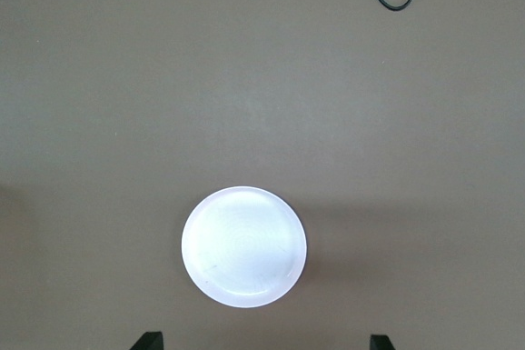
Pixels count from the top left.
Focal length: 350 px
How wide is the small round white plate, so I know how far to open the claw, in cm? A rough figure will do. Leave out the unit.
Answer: 18
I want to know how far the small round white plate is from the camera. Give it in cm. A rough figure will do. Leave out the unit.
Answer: 54
